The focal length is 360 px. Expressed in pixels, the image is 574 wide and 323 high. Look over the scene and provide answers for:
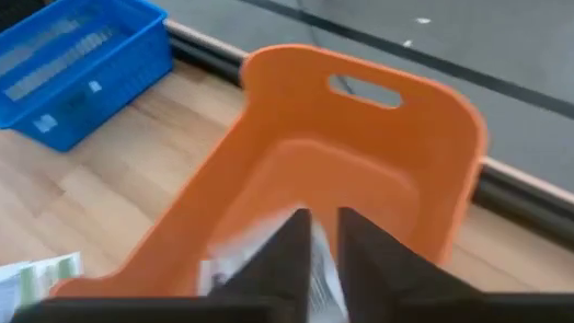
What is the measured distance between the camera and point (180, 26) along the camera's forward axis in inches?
13.55

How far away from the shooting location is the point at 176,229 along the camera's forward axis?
0.208 metres

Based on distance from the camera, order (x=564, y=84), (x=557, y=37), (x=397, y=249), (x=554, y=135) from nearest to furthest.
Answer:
1. (x=397, y=249)
2. (x=554, y=135)
3. (x=564, y=84)
4. (x=557, y=37)

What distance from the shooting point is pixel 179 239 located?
0.212m

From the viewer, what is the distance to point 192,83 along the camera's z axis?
328mm

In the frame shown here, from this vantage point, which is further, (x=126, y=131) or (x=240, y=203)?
(x=126, y=131)

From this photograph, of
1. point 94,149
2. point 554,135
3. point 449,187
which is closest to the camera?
point 449,187

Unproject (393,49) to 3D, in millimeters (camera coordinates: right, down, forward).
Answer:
(458, -478, 1510)

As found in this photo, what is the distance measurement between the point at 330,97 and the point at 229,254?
122 millimetres

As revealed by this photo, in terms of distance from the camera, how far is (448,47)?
148.0 cm

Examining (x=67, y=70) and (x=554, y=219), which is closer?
(x=554, y=219)

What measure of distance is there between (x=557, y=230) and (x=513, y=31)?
63.99 inches

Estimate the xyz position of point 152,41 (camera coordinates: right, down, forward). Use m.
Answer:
(-0.113, -0.101, 0.298)

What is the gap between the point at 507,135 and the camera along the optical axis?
121.9cm

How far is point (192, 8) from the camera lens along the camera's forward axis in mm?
1870

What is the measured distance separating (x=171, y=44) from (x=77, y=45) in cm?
10.1

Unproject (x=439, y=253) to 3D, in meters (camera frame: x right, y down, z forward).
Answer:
(0.062, 0.037, 0.143)

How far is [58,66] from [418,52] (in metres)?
1.433

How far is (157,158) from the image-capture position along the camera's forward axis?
286 mm

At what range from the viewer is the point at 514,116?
4.118 feet

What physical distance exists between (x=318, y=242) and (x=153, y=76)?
21.6 cm

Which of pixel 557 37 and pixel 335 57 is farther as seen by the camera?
pixel 557 37

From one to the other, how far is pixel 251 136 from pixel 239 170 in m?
0.025
